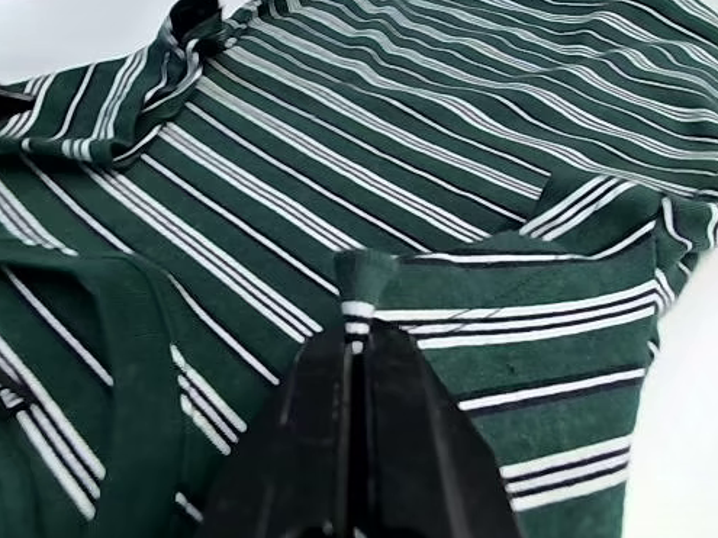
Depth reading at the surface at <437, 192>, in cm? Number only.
19.5
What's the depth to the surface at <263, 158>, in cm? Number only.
21.0
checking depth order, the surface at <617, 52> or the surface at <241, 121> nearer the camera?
surface at <241, 121>
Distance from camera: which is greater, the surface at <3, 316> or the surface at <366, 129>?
surface at <366, 129>
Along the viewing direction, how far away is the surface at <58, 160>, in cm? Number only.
20.3
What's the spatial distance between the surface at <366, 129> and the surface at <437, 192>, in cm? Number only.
5.7
